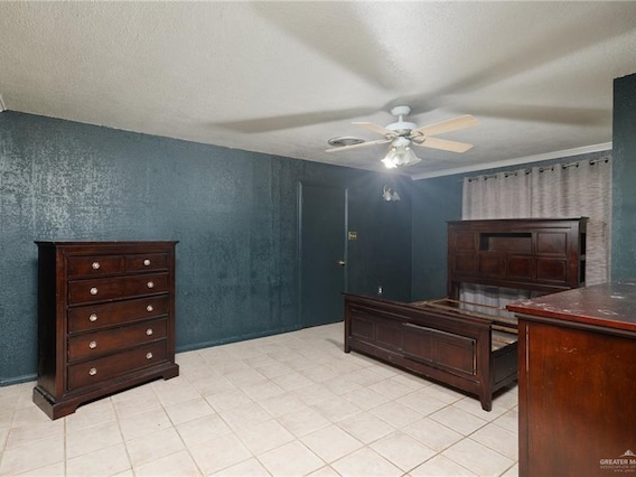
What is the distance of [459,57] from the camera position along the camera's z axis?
6.78 feet

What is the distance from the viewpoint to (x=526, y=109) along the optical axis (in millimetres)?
2940

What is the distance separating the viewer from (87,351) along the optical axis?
2603 millimetres

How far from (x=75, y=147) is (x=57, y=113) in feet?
1.03

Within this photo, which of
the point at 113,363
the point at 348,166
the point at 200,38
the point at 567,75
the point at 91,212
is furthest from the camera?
the point at 348,166

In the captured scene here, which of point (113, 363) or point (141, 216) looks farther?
point (141, 216)

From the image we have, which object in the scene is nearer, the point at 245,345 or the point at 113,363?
the point at 113,363

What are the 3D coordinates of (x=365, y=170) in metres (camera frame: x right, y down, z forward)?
(0.75, -1.08, 5.58)

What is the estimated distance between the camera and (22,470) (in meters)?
1.86

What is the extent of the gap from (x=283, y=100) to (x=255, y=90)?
0.87 ft

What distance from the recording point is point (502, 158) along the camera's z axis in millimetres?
4870

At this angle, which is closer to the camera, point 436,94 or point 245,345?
point 436,94

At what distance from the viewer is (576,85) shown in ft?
8.17

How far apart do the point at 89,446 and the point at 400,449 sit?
191 cm

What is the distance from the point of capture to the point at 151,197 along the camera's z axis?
11.8ft

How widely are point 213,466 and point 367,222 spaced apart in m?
4.15

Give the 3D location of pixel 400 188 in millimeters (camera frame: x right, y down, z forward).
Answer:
(1414, -863, 6107)

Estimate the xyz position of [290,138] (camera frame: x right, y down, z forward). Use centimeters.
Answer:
(-30, -108, 375)

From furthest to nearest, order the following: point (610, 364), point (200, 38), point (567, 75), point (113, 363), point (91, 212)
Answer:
1. point (91, 212)
2. point (113, 363)
3. point (567, 75)
4. point (200, 38)
5. point (610, 364)

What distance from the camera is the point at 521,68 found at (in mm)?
2220

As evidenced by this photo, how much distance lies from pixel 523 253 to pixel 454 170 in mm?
1819

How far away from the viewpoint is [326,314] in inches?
199

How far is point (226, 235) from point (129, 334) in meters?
1.61
